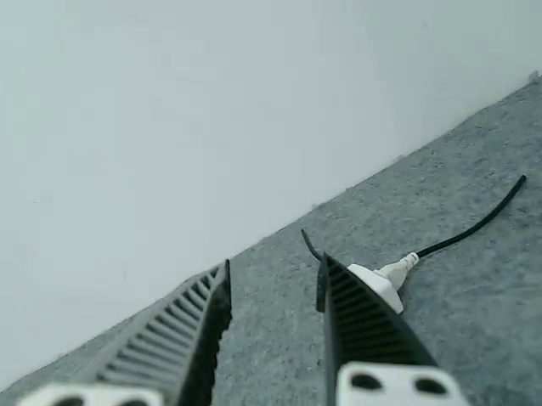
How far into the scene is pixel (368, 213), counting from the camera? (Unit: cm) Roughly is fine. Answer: The estimated depth of pixel (368, 213) from the camera is 42 centimeters.
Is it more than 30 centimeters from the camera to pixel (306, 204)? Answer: yep
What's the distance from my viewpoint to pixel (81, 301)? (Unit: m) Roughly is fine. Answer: The z-distance from the camera to pixel (81, 301) is 0.47 meters.
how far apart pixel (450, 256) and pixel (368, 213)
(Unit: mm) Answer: The Euclidean distance from pixel (450, 256) to pixel (368, 213) measures 121 millimeters.
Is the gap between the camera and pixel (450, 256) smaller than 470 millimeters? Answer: yep
